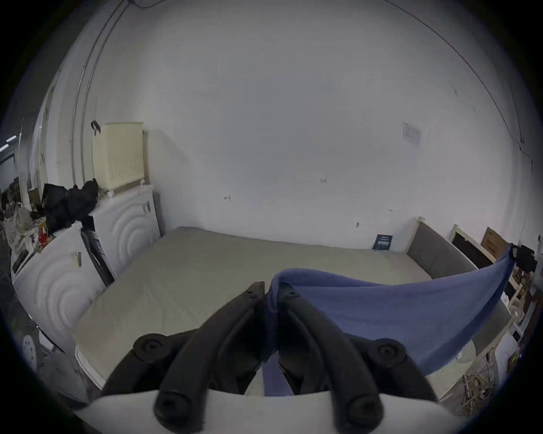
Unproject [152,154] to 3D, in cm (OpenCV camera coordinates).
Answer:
(-95.4, -50.2, 98.7)

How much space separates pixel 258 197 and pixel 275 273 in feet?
1.677

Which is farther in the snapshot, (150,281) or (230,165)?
(230,165)

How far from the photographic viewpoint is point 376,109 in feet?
2.524

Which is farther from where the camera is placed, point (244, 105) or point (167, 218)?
point (167, 218)

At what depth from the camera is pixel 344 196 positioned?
40.54 inches

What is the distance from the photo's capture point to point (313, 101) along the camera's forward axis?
0.805 m

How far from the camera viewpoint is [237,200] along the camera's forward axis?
1.091 meters

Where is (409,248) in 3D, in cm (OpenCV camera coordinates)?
(119.7, 27.1, 105.0)

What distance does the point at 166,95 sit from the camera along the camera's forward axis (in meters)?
0.793

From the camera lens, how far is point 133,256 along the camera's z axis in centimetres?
78.6

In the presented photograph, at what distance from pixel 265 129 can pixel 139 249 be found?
3.844 feet

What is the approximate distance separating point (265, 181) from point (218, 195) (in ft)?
1.149

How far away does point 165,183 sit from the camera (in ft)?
3.530

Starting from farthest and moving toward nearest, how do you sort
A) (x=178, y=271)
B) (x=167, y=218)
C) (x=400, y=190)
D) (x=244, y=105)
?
(x=167, y=218) → (x=400, y=190) → (x=244, y=105) → (x=178, y=271)

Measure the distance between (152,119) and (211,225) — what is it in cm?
101.1

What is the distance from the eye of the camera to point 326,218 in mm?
1100

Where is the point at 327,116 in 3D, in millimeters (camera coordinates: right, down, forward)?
(350, -631, 836)

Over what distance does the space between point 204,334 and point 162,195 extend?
4.573ft

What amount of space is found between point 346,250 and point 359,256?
0.108 metres

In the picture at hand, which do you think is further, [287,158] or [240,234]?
[240,234]

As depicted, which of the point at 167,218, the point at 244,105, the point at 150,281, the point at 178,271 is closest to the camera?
the point at 150,281

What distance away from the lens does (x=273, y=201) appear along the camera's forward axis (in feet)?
3.535
